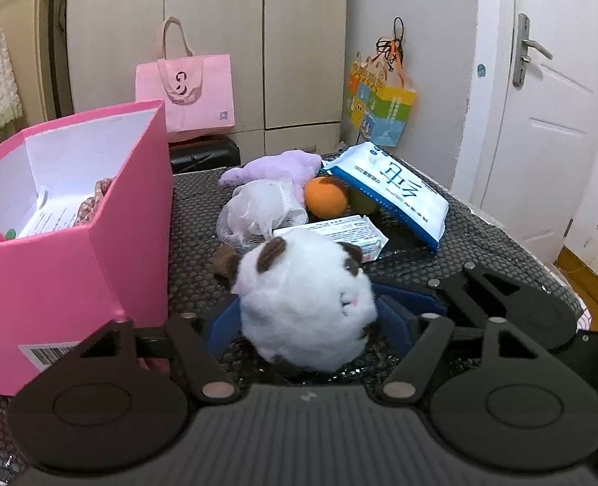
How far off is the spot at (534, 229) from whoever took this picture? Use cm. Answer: 99.1 centimetres
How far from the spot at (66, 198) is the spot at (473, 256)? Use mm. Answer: 474 millimetres
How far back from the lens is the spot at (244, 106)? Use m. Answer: 1.042 metres
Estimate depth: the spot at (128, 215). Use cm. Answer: 13.3 centimetres
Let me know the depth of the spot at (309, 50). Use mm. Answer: 1012 millimetres
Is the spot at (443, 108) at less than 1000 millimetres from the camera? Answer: yes
